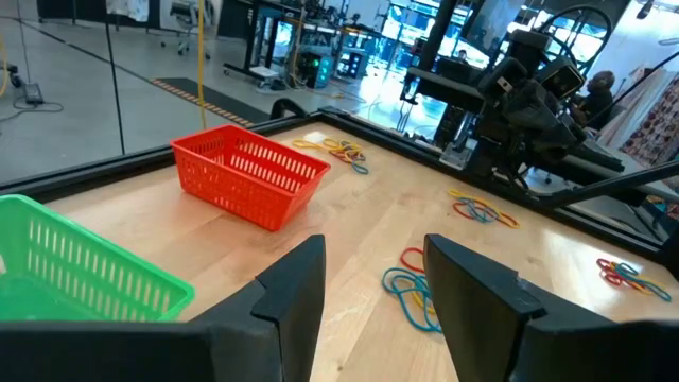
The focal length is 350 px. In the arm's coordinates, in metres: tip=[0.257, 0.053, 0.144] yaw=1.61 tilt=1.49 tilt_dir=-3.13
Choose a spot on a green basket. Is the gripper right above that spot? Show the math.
Green basket: at (74, 279)
Where the gripper would land: below the picture
Error right in the picture ≈ -0.154 m
Error up in the picture ≈ 0.085 m
Picture right, in the arm's axes = (cos(yaw), sin(yaw)) = (cos(1.61), sin(1.61)) = (-0.039, 0.999)
Picture up, in the arm's axes = (-sin(yaw), cos(yaw)) = (-0.999, -0.039)
Move = error right × picture right + error up × picture up = -0.154 × (-0.039, 0.999) + 0.085 × (-0.999, -0.039) = (-0.079, -0.157) m
Goal = tip + move = (0.257, 0.053) + (-0.079, -0.157) = (0.178, -0.104) m
Distance to move = √((-0.079)² + (-0.157)²) = 0.176 m
Lined up (within 0.02 m)? 0.176 ≥ 0.02, so no
